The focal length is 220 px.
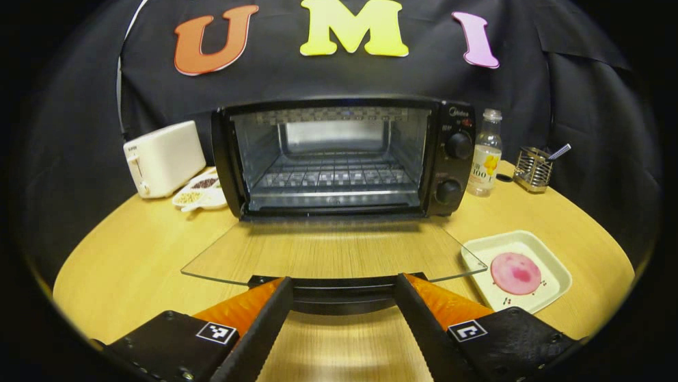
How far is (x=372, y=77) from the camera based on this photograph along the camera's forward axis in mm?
592

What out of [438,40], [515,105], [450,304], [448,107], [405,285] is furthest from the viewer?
[515,105]

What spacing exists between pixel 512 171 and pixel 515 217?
28.7 centimetres

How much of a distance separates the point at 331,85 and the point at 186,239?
1.957 feet

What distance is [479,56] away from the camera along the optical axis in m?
0.517

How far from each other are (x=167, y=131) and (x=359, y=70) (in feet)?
1.902

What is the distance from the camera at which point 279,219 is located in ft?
1.052

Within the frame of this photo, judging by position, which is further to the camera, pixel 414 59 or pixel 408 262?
pixel 414 59

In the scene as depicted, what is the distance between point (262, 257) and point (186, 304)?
130 millimetres

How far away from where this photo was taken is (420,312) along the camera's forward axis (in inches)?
3.66

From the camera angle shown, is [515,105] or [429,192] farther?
[515,105]

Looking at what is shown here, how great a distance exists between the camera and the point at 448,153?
0.257 metres

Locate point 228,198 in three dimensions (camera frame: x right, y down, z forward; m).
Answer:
(-0.170, 0.013, 0.307)

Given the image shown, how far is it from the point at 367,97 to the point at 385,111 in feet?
0.106

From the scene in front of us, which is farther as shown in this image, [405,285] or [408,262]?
[408,262]

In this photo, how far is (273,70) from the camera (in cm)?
55.9

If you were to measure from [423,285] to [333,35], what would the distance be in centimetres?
74.2

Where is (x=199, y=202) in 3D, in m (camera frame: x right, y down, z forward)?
(-0.282, 0.029, 0.378)

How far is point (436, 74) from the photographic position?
570mm

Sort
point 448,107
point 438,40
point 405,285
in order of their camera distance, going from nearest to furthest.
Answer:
point 405,285, point 448,107, point 438,40

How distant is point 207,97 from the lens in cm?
56.8

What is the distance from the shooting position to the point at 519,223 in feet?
0.941

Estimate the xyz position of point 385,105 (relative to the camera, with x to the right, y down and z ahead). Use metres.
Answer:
(0.055, -0.115, 0.237)
